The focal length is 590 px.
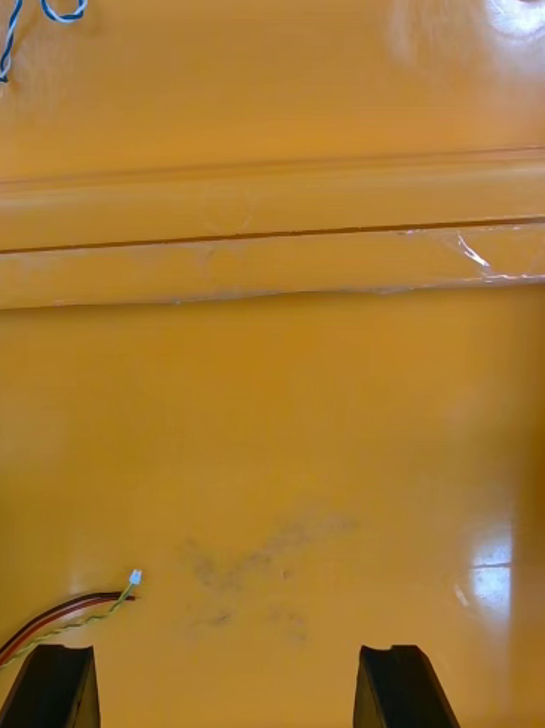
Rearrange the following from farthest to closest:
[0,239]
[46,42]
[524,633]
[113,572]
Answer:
[524,633] > [113,572] > [46,42] > [0,239]

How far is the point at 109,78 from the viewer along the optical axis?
0.20m

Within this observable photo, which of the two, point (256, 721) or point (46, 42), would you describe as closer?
point (46, 42)

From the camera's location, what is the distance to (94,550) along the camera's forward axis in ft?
0.83

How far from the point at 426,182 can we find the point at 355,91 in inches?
2.84

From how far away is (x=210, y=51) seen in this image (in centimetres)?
20.0

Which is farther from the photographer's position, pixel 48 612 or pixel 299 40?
pixel 48 612

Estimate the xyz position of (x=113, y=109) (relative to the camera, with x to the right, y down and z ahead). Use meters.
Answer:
(-0.056, -0.089, 0.203)

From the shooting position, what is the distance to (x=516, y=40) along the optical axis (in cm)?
20.7

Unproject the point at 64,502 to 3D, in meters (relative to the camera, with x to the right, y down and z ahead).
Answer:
(-0.090, 0.060, 0.245)

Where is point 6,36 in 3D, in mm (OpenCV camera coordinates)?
(-90, -111, 194)

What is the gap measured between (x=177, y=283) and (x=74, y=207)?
1.31 inches

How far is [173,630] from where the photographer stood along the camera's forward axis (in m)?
0.27

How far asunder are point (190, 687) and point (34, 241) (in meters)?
0.23

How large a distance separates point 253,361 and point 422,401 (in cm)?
7.1

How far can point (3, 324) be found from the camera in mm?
222

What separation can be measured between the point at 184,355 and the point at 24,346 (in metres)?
0.06

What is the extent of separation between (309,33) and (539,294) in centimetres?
12.8

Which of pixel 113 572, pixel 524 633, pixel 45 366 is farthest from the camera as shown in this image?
pixel 524 633

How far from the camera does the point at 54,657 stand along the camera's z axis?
0.10 metres

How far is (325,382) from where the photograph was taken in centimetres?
23.7

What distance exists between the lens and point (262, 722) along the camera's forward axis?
0.936 ft

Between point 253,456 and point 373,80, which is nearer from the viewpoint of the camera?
point 373,80
